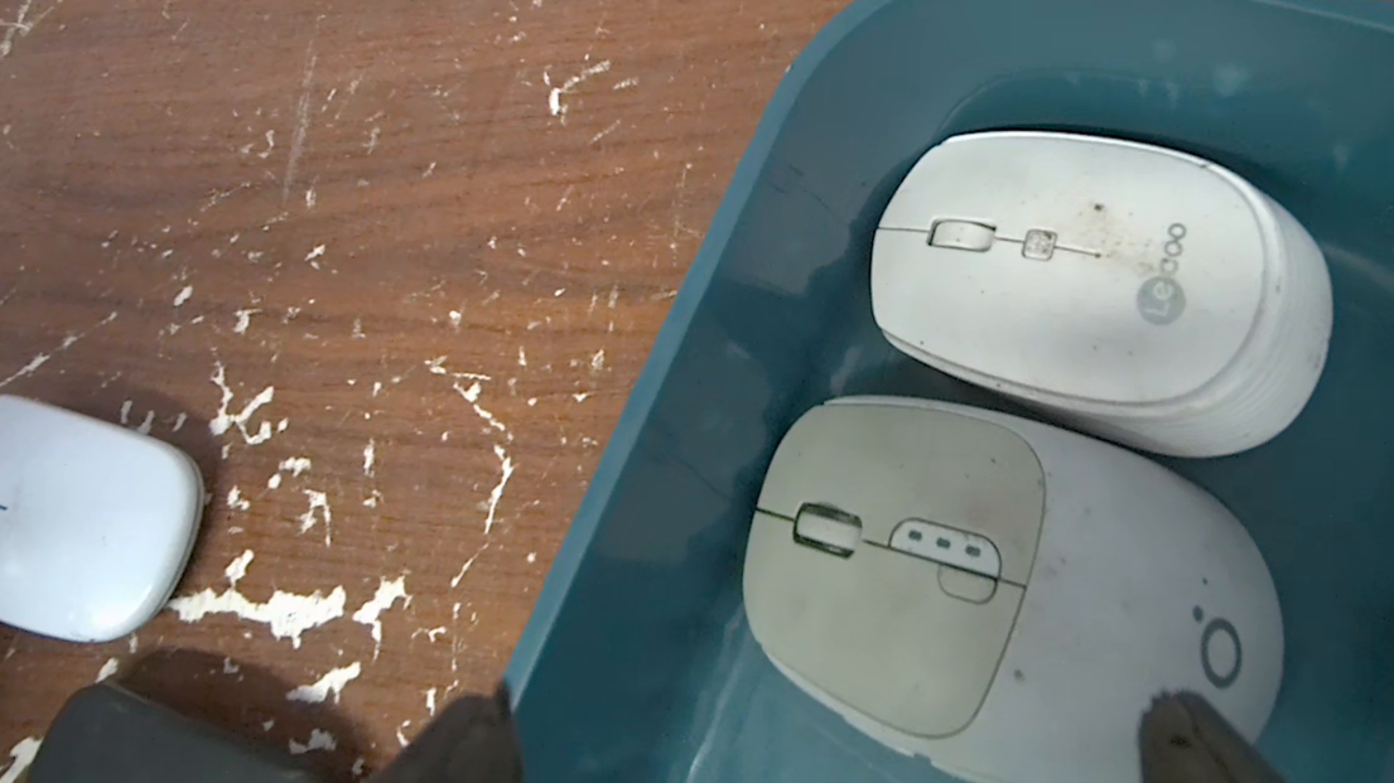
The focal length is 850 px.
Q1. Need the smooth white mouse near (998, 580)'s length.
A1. About 4.1 in

